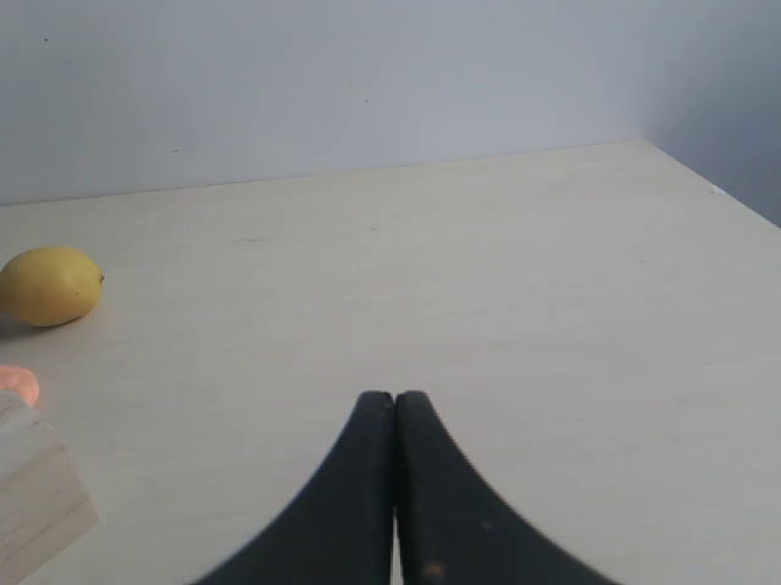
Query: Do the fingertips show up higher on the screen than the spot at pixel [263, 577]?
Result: yes
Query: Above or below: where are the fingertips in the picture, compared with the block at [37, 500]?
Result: above
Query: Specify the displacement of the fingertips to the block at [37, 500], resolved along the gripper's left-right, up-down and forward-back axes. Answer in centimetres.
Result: 16.1cm left, 12.3cm down and 12.4cm forward
